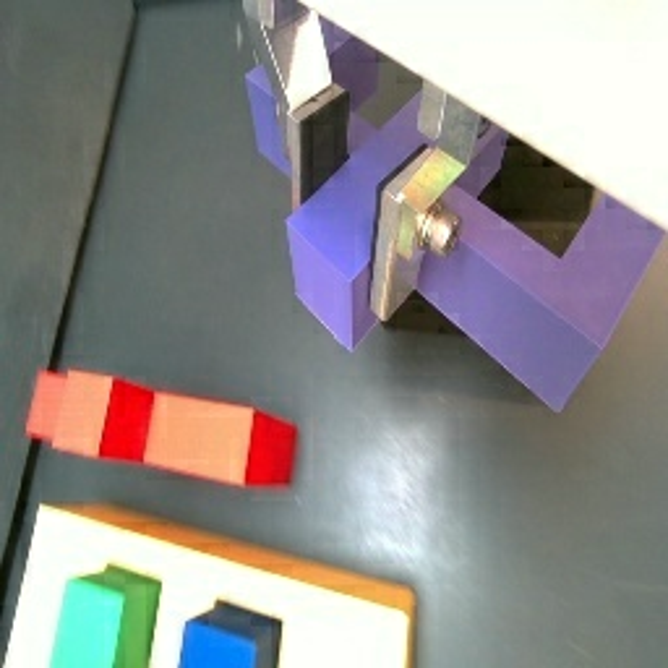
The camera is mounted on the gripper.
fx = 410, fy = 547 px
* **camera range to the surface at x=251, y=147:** 338 millimetres
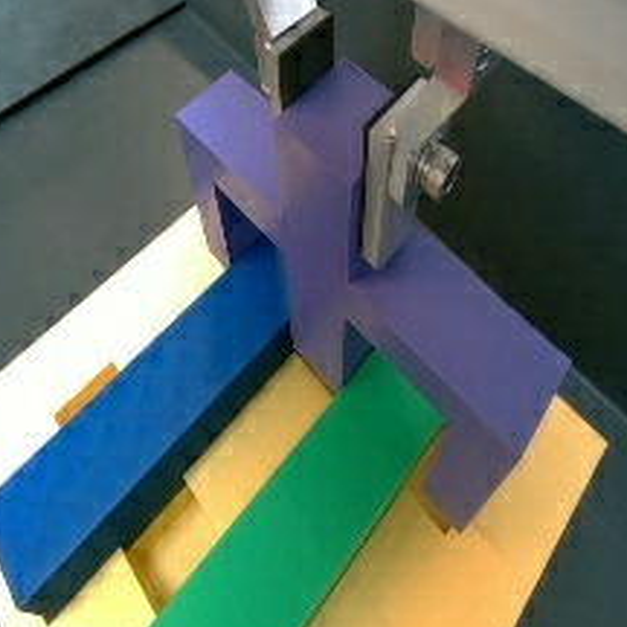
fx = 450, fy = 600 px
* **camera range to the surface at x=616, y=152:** 225 millimetres
